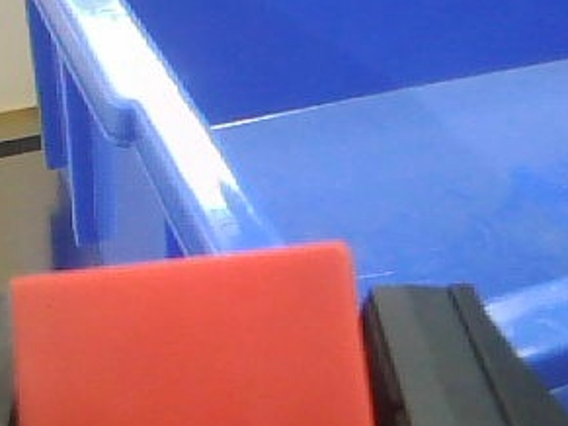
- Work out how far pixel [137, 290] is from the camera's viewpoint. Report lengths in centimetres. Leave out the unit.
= 9.1
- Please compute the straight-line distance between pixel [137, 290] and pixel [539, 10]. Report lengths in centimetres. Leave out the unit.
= 56.6
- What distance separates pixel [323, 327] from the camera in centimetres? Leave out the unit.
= 9.3
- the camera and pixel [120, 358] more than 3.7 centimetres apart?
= Yes
